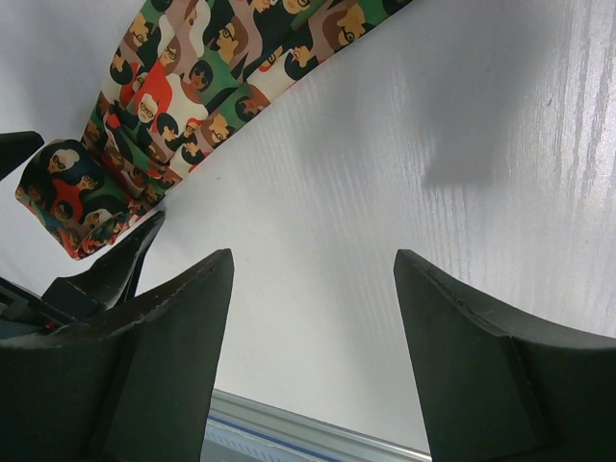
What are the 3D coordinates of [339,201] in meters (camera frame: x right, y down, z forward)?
(0.020, -0.015, 0.196)

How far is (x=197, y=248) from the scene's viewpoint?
26.2cm

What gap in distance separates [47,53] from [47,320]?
0.514ft

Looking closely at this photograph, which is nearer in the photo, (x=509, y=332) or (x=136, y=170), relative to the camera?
(x=509, y=332)

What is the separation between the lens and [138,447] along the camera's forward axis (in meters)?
0.075

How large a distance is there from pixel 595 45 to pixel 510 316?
0.336 ft

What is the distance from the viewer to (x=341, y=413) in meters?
0.298

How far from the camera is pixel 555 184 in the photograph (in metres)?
0.149

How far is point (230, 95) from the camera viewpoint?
0.179 meters

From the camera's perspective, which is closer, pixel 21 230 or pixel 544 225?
pixel 544 225

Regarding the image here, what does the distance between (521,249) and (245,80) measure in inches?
5.86

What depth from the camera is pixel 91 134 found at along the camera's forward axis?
0.242 metres

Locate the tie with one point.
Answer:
[165, 106]

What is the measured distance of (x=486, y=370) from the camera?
7.1cm

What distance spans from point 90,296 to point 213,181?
0.090 meters

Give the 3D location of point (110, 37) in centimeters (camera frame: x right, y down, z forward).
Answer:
(-10.1, -10.2, 19.8)

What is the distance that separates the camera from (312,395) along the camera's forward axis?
0.300 metres
